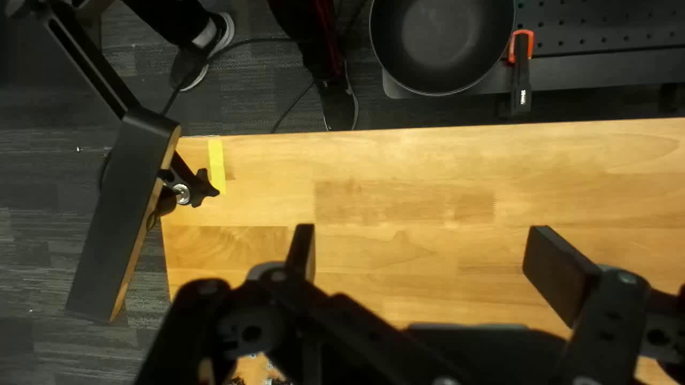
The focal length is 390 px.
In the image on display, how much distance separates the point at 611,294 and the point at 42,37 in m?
2.046

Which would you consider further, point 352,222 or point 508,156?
point 352,222

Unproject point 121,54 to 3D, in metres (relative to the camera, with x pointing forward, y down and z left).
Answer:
(1.503, -0.536, 0.848)

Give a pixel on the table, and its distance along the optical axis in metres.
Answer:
(401, 160), 0.590 metres

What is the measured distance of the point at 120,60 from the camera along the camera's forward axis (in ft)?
4.948

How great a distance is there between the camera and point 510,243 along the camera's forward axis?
0.576 meters

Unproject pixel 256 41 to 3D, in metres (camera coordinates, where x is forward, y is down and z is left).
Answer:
(1.385, -0.540, 0.307)

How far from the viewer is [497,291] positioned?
0.592 m

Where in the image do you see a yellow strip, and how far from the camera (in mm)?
[216,166], 655 mm

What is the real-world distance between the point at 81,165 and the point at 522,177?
1.714 meters

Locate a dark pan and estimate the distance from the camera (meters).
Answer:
(442,37), 0.558 meters

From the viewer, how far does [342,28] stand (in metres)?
1.293

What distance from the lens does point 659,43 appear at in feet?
1.636

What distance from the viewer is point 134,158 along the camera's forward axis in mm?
296

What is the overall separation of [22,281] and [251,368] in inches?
66.70

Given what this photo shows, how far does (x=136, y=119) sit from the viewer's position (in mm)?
290

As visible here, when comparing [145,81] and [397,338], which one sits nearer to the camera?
[397,338]

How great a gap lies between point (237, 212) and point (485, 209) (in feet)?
1.294

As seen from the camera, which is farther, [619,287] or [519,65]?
[519,65]

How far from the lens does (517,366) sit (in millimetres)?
83

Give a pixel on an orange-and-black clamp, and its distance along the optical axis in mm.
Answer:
(520, 75), 519 mm
